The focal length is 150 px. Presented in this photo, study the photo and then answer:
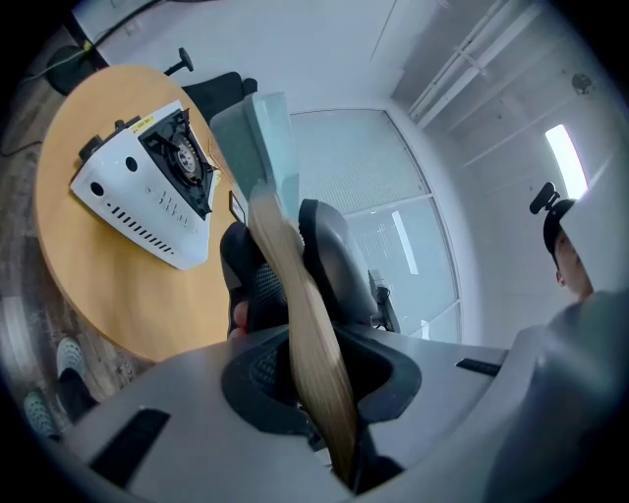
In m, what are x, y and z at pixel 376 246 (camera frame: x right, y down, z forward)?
(0.449, -0.031, 1.045)

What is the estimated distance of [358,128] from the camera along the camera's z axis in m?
1.106

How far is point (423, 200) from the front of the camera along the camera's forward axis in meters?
1.135

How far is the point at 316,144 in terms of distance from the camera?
40.98 inches

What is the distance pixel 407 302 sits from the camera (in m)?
1.051

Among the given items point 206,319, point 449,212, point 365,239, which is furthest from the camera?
point 449,212

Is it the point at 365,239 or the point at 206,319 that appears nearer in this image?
the point at 206,319

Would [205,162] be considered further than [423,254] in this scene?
No

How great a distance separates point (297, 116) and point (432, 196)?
1442 millimetres

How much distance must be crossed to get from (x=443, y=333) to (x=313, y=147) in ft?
6.863

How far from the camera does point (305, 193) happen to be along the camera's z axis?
100.4 centimetres

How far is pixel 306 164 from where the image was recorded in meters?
1.019

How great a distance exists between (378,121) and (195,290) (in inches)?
74.06

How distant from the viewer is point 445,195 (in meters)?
1.187

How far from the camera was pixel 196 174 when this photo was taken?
10.52 inches

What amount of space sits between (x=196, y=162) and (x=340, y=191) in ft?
3.032

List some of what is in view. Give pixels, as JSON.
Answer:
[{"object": "pan", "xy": [258, 137]}, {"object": "table", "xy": [107, 294]}, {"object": "handle", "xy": [309, 344]}, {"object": "stove", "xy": [147, 187]}]

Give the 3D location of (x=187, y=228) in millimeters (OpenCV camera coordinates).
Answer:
(-221, -38, 207)
